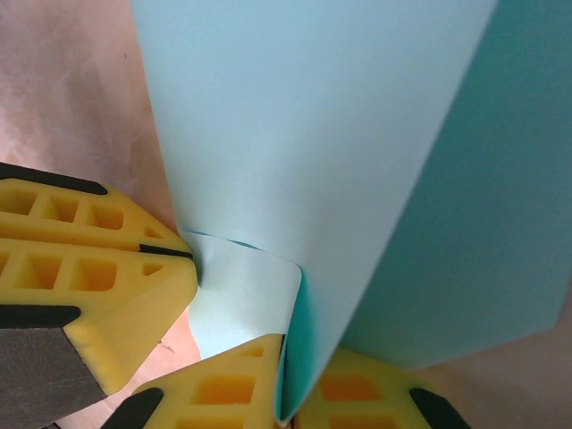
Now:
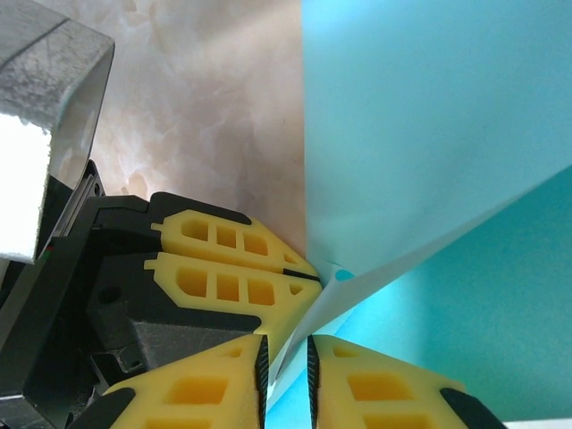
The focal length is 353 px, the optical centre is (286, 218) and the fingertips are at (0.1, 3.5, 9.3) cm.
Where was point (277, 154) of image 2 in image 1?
[127, 103]
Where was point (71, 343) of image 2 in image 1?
out of view
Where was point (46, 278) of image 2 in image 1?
out of view
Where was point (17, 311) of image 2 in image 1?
out of view
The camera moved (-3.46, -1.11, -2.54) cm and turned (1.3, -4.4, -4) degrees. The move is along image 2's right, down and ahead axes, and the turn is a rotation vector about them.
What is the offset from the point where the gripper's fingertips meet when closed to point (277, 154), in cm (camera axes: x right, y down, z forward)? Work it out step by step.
Match in image 1: (127, 103)
Lens distortion: small
Without the rotation = (127, 103) rotated by (-1.3, 4.4, 4) degrees = (167, 106)
Shift in x = 167 - 277 = -110 px
Pixels from centre = 167 - 286 = -119 px
Depth = (focal length * move right - pixels from centre * move ahead) / shift = (353 * (-3.46) - (-119) * (-2.54)) / (-110) = (-1221.38 - 302.26) / (-110) = -1523.64 / (-110) = 13.9 cm
Right of the camera = (x - centre x) * depth / focal length = (277 - 286) * 13.9 / 353 = -0.4 cm
Down from the camera = (y - centre y) * depth / focal length = (154 - 218) * 13.9 / 353 = -2.5 cm
From the fingertips = (right, down, depth) - fingertips = (-0.4, -2.5, 13.9) - (0.1, 3.5, 9.3) = (-0.5, -6.0, 4.6) cm
Would the fingertips close on that exact spot? no
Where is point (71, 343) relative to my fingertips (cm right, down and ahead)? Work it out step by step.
Match in image 1: out of view, so can't triangulate
Estimated depth: about 9.5 cm
Right of the camera = (x - centre x) * depth / focal length = (71 - 286) * 9.5 / 353 = -5.8 cm
Down from the camera = (y - centre y) * depth / focal length = (343 - 218) * 9.5 / 353 = 3.4 cm
From the fingertips = (right, down, depth) - fingertips = (-5.8, 3.4, 9.5) - (0.1, 3.5, 9.3) = (-5.9, -0.1, 0.2) cm
Would the fingertips close on that exact spot? no
